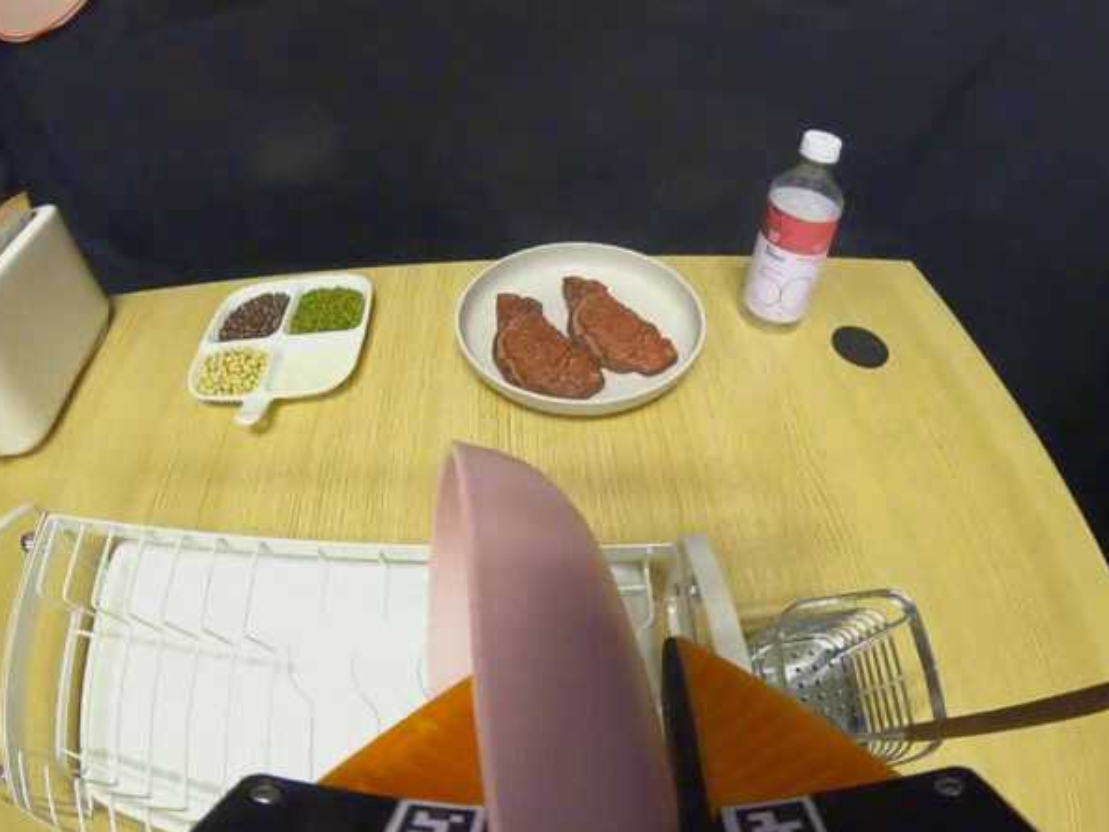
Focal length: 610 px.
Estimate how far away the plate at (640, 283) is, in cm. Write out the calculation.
Physical size: about 18.7 cm
Edges: (457, 329), (704, 329)
Size in pixels = 704 - 457 = 247 px
Distance = focal length * physical size / size in pixels = 610 * 18.7 / 247 = 46.2 cm
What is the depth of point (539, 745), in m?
0.07
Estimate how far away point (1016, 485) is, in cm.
37.4
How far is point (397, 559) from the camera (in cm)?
31.0
